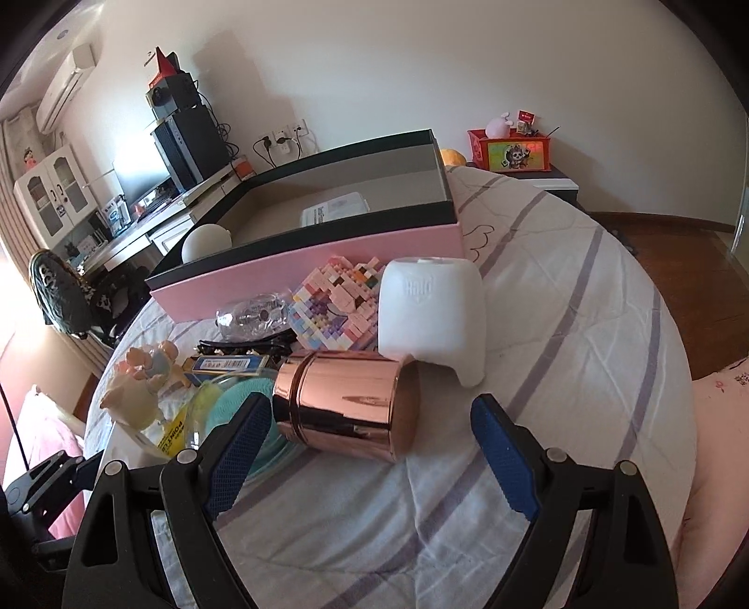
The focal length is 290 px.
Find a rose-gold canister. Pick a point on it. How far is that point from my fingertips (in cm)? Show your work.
Where the fingertips would meet: at (371, 400), depth ~ 12.9 cm
Rose-gold canister: at (347, 402), depth ~ 10.2 cm
Ahead = object depth - fingertip depth = 10.2 - 12.9 = -2.7 cm
Right of the fingertips ~ -0.9 cm
Down from the fingertips ~ -0.7 cm
Distance = sqrt(ahead**2 + right**2 + down**2) = sqrt((-2.7)**2 + (-0.9)**2 + (-0.7)**2) = 2.9 cm
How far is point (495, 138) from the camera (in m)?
0.901
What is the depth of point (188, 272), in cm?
20.0
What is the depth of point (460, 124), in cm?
104.3
